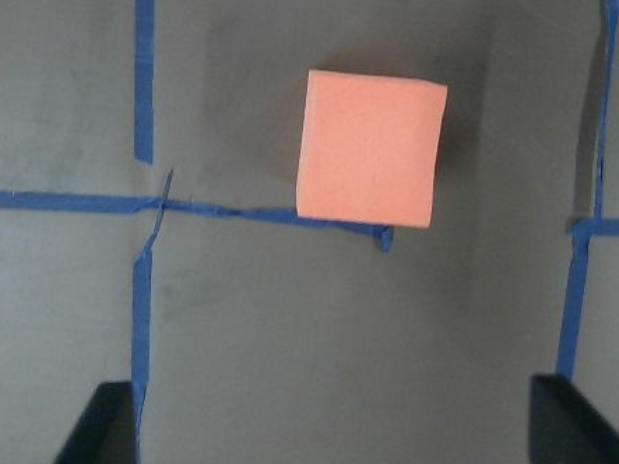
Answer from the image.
**Question:** How far forward is the orange block, measured from the fingertips along where the gripper points? Answer in centimetres.
**Answer:** ~12.8 cm

**Question:** I need to point straight at the orange block. How much left/right, how much up/down? Answer in centimetres.
**Answer:** right 2.7 cm, up 5.6 cm

